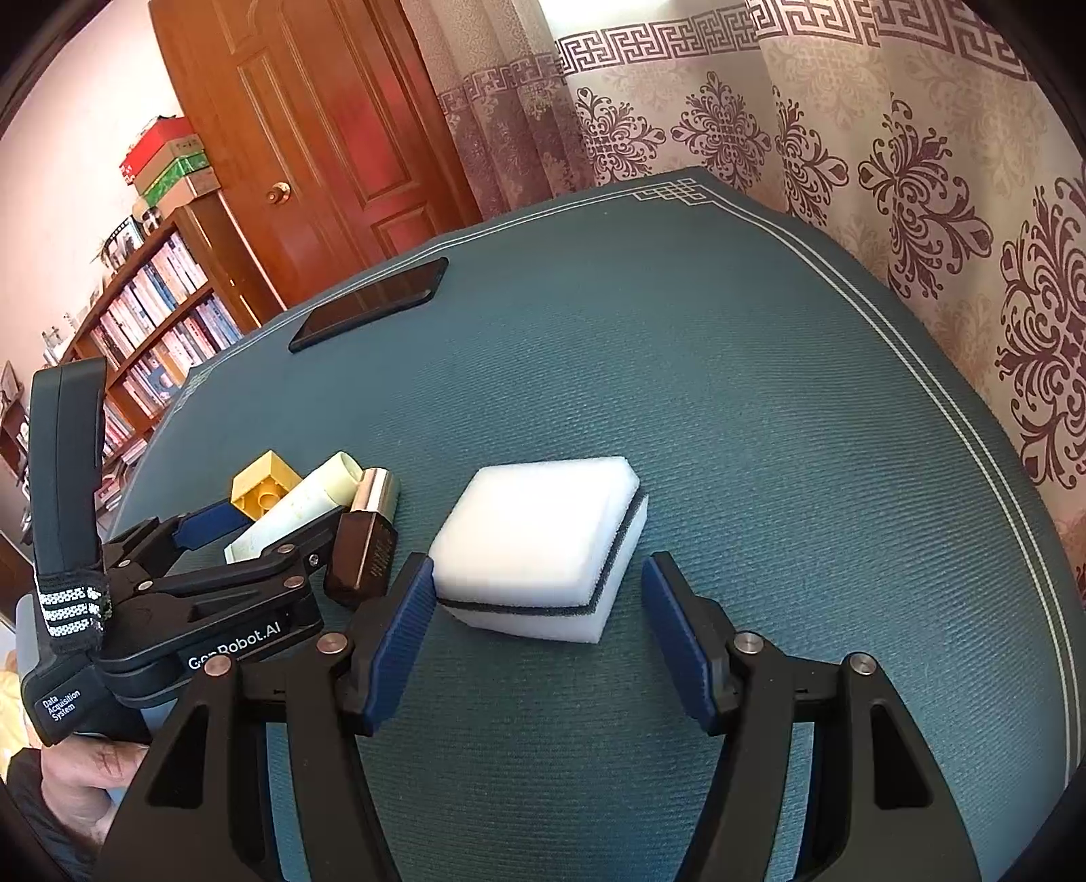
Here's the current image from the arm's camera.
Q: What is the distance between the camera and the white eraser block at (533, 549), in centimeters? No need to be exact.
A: around 11 centimeters
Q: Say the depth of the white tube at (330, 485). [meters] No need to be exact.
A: around 0.17 meters
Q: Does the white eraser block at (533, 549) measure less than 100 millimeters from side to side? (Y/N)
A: Y
